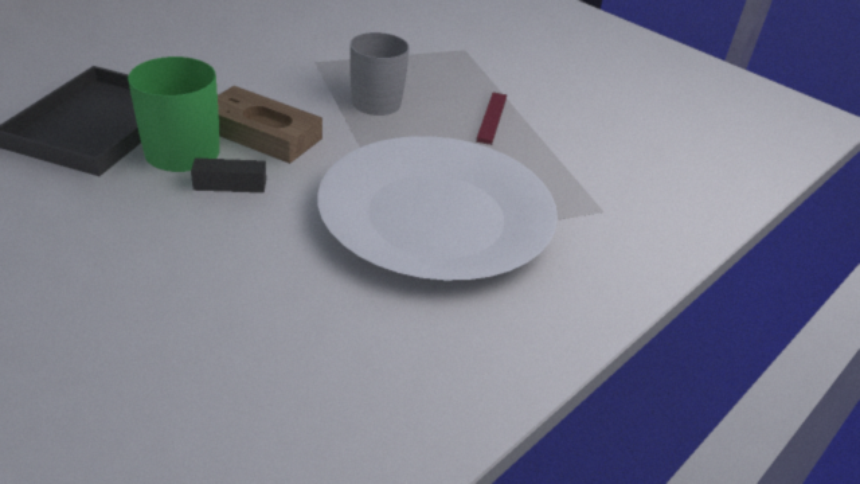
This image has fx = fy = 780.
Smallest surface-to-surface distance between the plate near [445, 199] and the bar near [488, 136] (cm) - 4 centimeters
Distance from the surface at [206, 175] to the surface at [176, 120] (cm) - 7 centimeters
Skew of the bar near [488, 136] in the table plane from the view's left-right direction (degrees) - 77 degrees
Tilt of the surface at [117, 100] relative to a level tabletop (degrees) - 0 degrees
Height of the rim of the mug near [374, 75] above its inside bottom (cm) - 8 centimeters
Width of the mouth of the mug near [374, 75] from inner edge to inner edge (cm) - 7 centimeters
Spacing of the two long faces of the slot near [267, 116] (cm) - 3 centimeters
